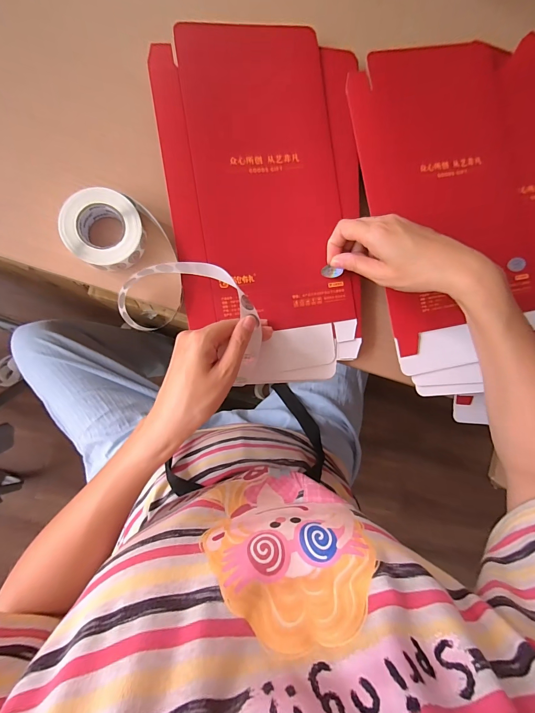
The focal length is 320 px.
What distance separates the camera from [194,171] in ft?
1.09

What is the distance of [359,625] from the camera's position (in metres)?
0.20

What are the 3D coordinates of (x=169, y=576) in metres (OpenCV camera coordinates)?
(-0.065, 0.146, 0.216)

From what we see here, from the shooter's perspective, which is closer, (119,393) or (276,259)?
(276,259)

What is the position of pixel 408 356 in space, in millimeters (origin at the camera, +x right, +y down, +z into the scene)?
(158, 0, 365)

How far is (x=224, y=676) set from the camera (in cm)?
17.2

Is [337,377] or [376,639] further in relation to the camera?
[337,377]

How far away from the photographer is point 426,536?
3.685 ft

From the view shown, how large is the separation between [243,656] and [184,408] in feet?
0.53

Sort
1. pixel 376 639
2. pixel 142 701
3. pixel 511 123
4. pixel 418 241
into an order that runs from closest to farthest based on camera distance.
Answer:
pixel 142 701, pixel 376 639, pixel 418 241, pixel 511 123

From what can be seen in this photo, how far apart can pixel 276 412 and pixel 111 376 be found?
296 millimetres

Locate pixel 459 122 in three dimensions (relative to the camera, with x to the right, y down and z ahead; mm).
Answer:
(221, -270, 374)

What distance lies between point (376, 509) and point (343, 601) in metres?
1.16

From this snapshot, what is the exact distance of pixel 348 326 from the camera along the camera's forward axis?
36.6cm

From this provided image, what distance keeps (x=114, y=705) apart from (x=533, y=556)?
0.29 m

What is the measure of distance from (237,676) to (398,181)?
1.468ft

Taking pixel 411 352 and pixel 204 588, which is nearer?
pixel 204 588

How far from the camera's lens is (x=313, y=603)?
0.686 feet

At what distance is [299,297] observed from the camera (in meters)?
0.36

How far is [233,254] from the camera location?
0.35m

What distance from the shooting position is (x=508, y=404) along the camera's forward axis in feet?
0.97

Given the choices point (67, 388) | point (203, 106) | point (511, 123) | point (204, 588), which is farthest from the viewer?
point (67, 388)
